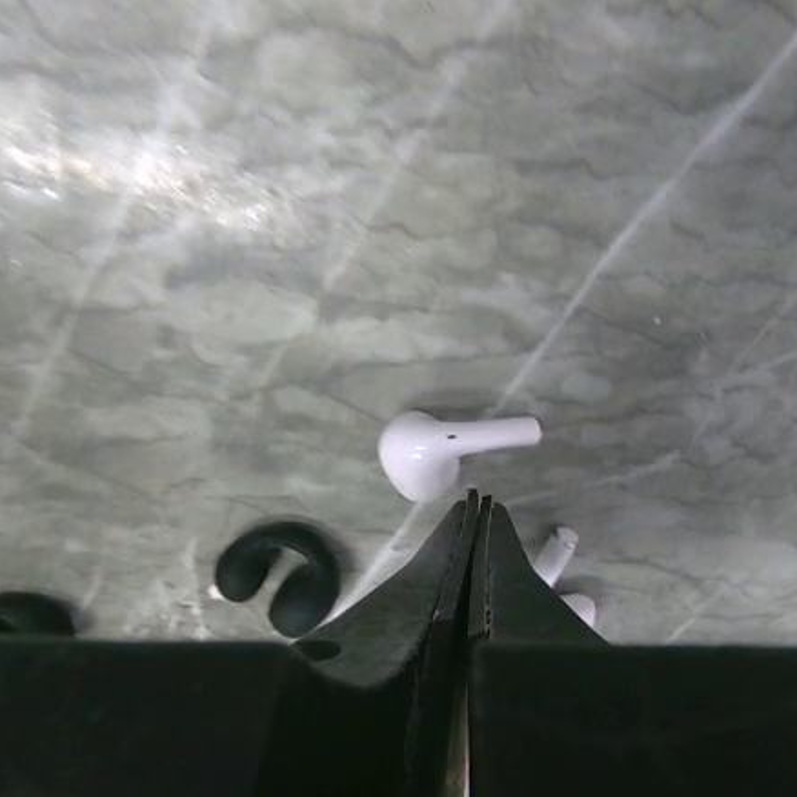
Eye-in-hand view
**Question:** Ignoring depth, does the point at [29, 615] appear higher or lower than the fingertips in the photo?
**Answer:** Lower.

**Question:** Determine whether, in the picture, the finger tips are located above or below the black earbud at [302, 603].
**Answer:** Above.

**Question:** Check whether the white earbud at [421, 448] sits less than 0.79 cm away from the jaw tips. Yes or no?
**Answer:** No.

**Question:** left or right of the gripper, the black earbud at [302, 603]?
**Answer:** Left.

